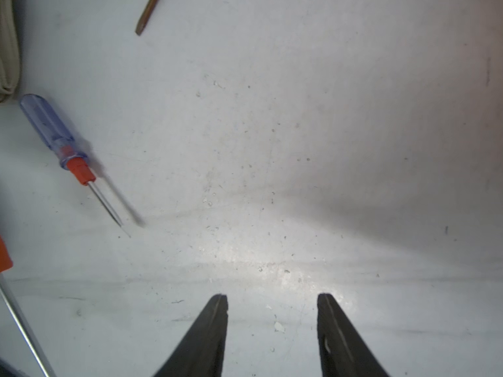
Prompt: Fingertips: closer than 4 inches to the screwdriver near x=55, y=135? Return a boolean.
Response: False

